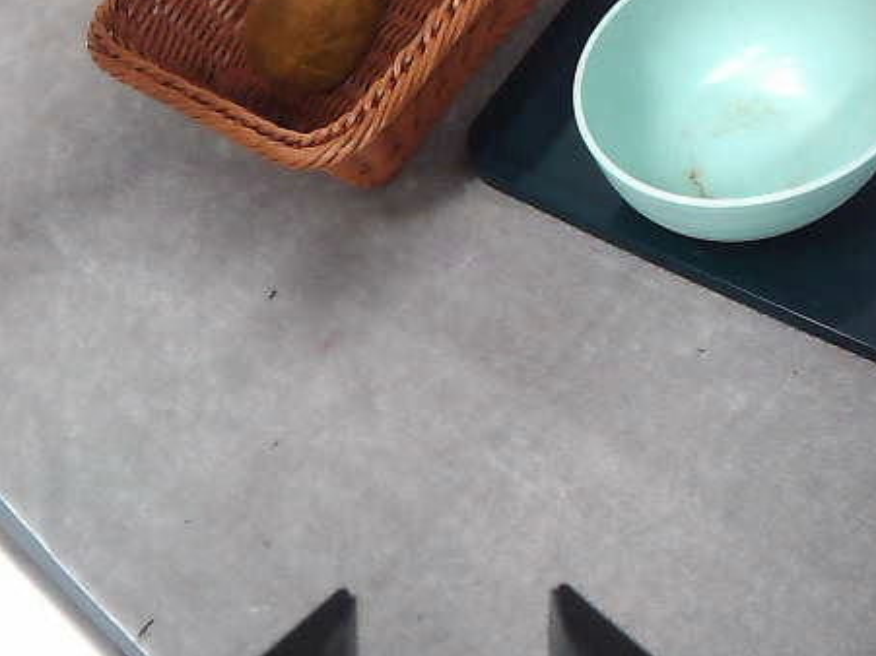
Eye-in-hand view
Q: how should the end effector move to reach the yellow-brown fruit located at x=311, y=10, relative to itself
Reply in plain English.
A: It's 2.4in left, 3.8in up and 13.1in forward.
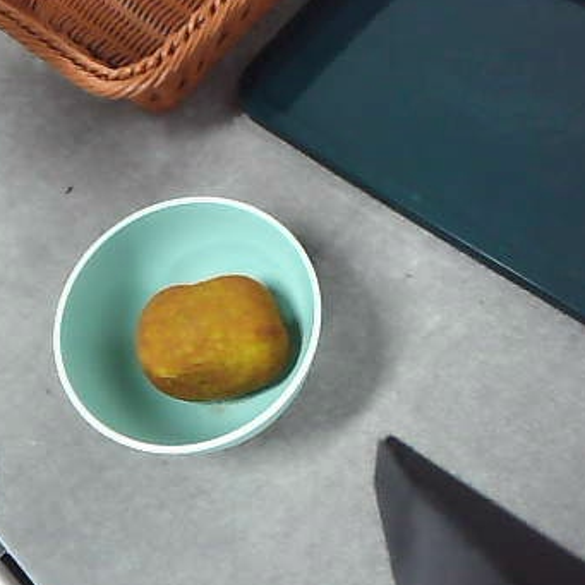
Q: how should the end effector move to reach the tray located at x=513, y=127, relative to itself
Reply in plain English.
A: It's 6.5in right, 0.1in up and 11.2in forward.
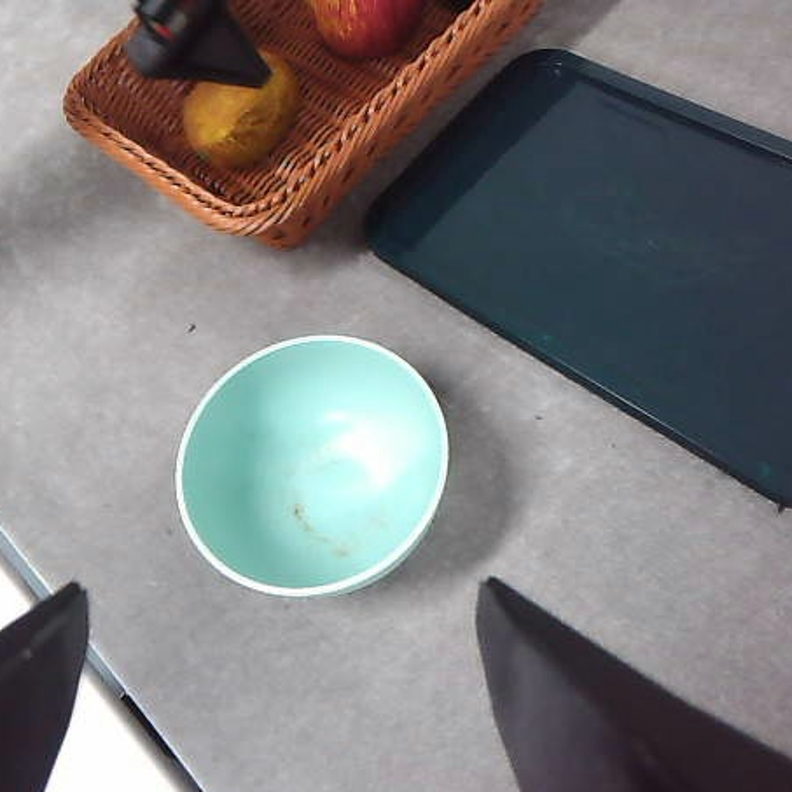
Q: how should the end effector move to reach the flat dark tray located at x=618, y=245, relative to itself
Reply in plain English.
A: It's 6.6in right, 0.4in up and 11.6in forward.
